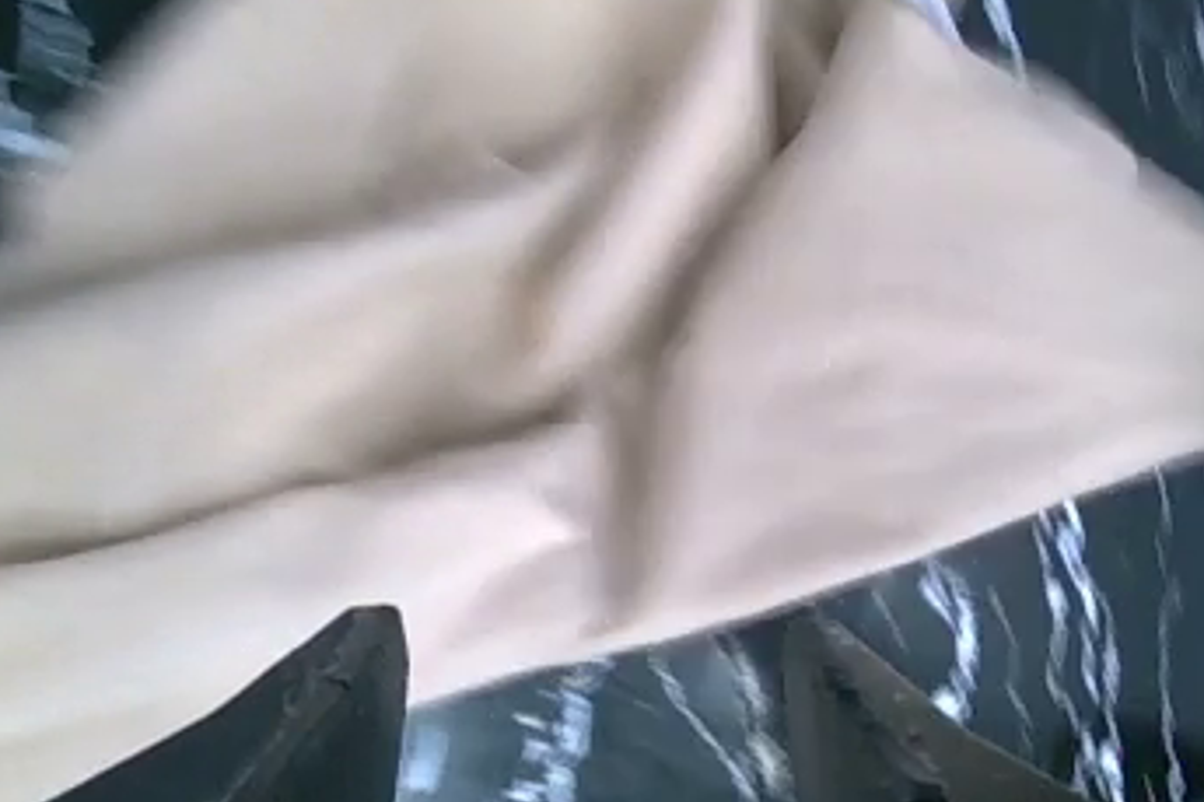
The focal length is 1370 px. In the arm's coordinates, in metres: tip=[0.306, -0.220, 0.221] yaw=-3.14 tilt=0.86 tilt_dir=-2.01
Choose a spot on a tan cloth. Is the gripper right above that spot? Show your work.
Tan cloth: at (540, 267)
Spot straight below the gripper: (238, 461)
Offset right in the picture ≈ 0.082 m
Offset up in the picture ≈ 0.047 m
Picture right, in the arm's axes = (cos(yaw), sin(yaw)) = (cos(-3.14), sin(-3.14)) = (-1.000, -0.002)
Picture up, in the arm's axes = (-sin(yaw), cos(yaw)) = (0.002, -1.000)
Move = offset right × picture right + offset up × picture up = 0.082 × (-1.000, -0.002) + 0.047 × (0.002, -1.000) = (-0.082, -0.047) m
New position = tip + move = (0.306, -0.220) + (-0.082, -0.047) = (0.224, -0.267) m
Distance to move = √((-0.082)² + (-0.047)²) = 0.095 m
Lined up (within 0.02 m)? 0.095 ≥ 0.02, so no
